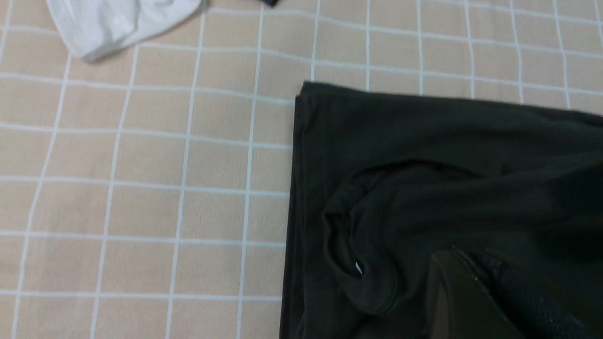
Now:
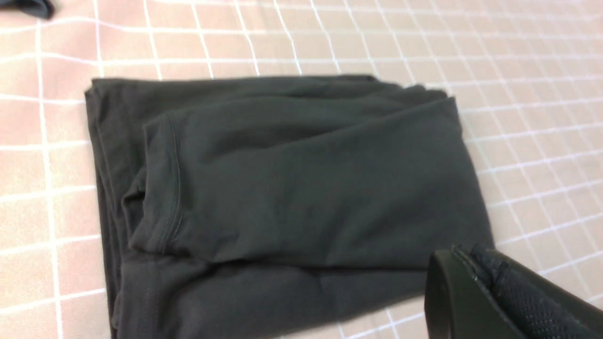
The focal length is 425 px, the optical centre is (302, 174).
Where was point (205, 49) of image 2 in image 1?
[420, 58]
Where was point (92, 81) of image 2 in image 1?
[304, 84]
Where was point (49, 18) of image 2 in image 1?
[272, 5]
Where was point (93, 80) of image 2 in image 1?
[305, 83]
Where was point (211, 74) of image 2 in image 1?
[420, 89]
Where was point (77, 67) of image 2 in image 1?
[292, 65]
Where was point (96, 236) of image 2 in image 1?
[281, 245]
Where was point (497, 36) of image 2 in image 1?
out of view
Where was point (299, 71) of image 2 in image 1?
[521, 99]
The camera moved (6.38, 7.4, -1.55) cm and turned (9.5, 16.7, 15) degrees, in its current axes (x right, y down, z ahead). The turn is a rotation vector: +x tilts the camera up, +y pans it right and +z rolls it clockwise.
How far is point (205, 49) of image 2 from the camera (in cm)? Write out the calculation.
In image 1: (420, 58)
Lens distortion: small
Without the rotation = (420, 58) rotated by (-9.5, -16.7, -15) degrees = (270, 124)
Parallax in y = 124 − 49 = 75 px
Pixels from centre = 124 − 174 = -50 px
Depth = (focal length × move down − pixels from centre × move ahead) / parallax = (425 × 7.4 − (-50) × (-1.55)) / 75 = (3145 − 77.5) / 75 = 3067.5 / 75 = 40.9 cm
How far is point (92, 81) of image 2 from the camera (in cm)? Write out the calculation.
In image 1: (304, 84)
Lens distortion: small
Without the rotation = (304, 84) rotated by (-9.5, -16.7, -15) degrees = (164, 172)
Parallax in y = 172 − 81 = 91 px
Pixels from centre = 172 − 174 = -2 px
Depth = (focal length × move down − pixels from centre × move ahead) / parallax = (425 × 7.4 − (-2) × (-1.55)) / 91 = (3145 − 3.1) / 91 = 3141.9 / 91 = 34.5 cm
